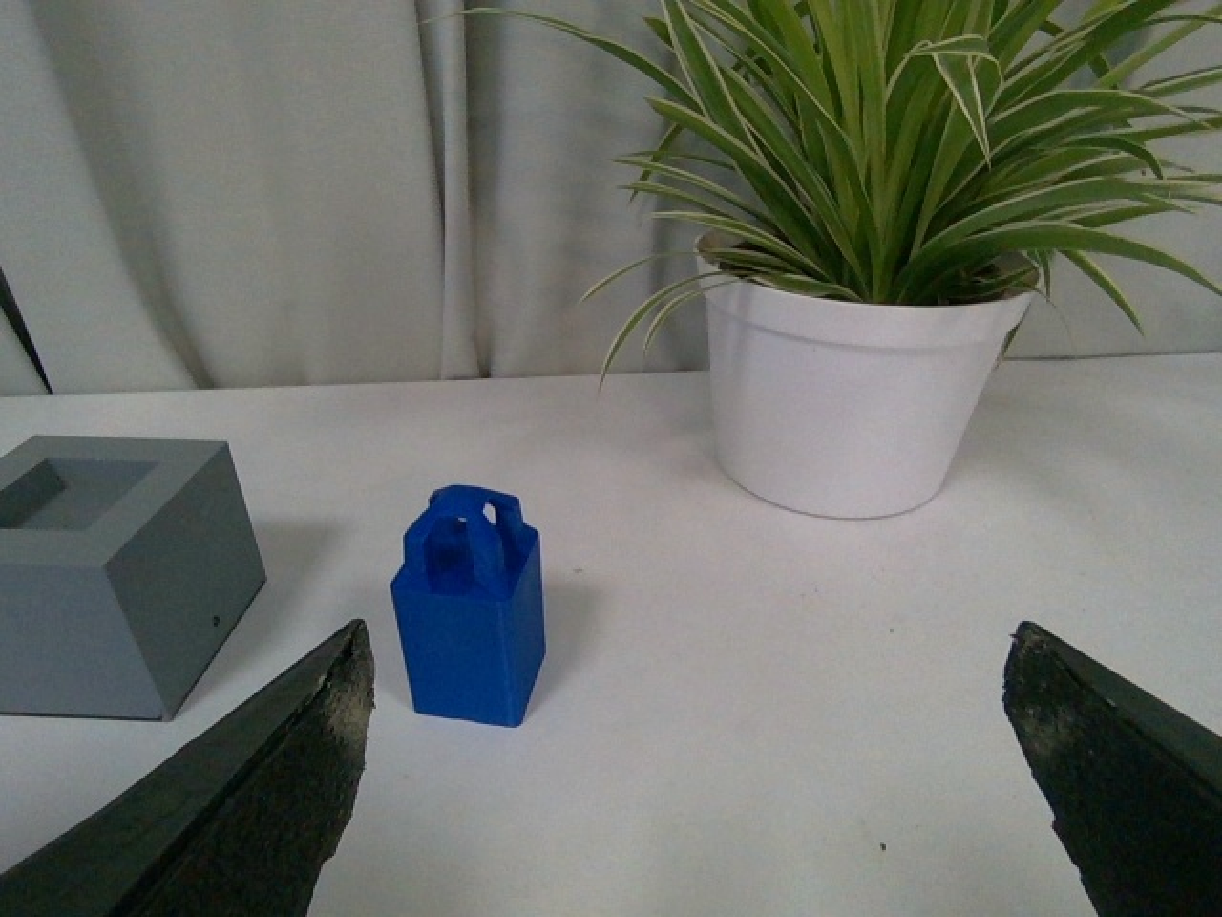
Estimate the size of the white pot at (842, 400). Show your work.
Physical size ≈ 14.4 cm
Edge pixels: (712, 396), (972, 407)
Size in pixels = sqrt((972 - 712)^2 + (407 - 396)^2) = 260 px
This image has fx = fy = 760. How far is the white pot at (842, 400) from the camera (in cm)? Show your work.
Distance from the camera = focal length * physical size / size in pixels = 760 * 14.4 / 260 = 42.1 cm
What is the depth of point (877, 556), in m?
0.413
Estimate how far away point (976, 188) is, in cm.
36.7
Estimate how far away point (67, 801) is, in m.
0.278
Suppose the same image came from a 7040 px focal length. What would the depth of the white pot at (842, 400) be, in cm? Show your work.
Distance from the camera = focal length * physical size / size in pixels = 7040 * 14.4 / 260 = 389.9 cm
